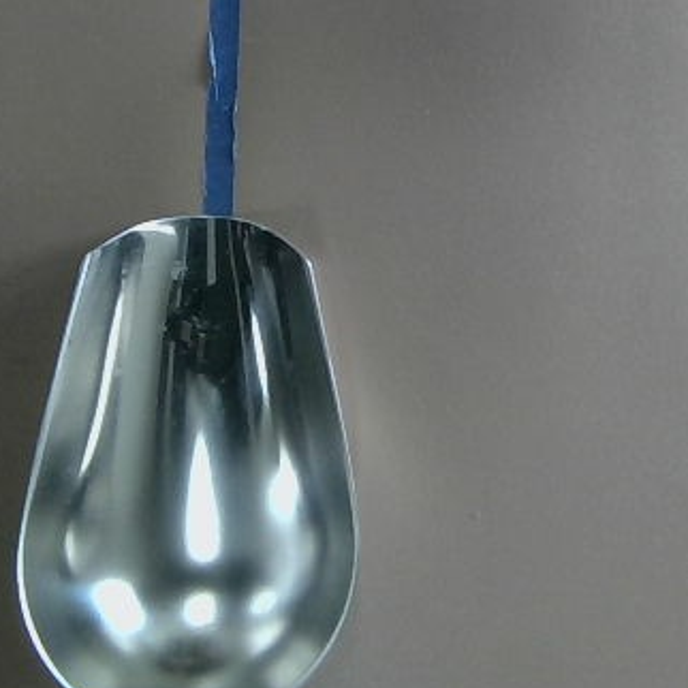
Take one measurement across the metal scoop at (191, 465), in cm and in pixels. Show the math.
True span ≈ 9.3 cm
Endpoints: (35, 465), (347, 465)
Span in pixels = 347 − 35 = 312 px
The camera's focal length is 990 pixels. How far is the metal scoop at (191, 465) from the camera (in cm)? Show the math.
Distance from the camera = focal length × true span ÷ span in pixels = 990 × 9.3 ÷ 312 = 29.5 cm
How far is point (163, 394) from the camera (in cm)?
30.4
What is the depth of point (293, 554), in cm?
30.2
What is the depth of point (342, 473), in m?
0.308
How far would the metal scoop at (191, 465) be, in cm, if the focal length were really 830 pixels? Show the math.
Distance from the camera = focal length × true span ÷ span in pixels = 830 × 9.3 ÷ 312 = 24.7 cm
